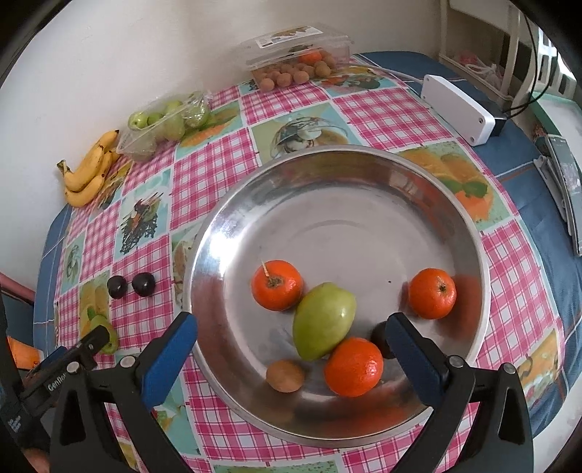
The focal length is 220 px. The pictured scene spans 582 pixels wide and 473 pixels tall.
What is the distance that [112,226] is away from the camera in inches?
10.77

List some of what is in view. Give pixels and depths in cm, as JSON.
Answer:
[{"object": "fruit-filled metal bowl", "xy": [363, 182], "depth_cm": 18.5}]

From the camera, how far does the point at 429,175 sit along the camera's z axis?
0.148 meters

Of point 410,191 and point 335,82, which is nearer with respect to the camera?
point 410,191

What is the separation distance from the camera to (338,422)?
0.369ft

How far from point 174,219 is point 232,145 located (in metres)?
0.120

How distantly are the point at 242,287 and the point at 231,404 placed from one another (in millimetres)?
96

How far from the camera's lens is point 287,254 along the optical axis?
18.7cm

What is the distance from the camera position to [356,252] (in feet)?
0.571

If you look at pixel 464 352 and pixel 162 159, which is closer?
pixel 464 352

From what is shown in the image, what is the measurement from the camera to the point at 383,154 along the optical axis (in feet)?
0.542

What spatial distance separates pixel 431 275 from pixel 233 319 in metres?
0.154

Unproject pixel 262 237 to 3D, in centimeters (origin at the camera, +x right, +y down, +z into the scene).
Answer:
(-2.5, -1.2, 19.7)

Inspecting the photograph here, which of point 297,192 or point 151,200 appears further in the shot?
point 151,200

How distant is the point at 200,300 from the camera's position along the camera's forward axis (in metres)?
0.163

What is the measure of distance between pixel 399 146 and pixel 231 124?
22.8 centimetres

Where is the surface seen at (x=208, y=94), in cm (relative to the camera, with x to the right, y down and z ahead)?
(-13.3, -25.5, 28.2)

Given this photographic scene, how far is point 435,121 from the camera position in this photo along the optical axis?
208 mm
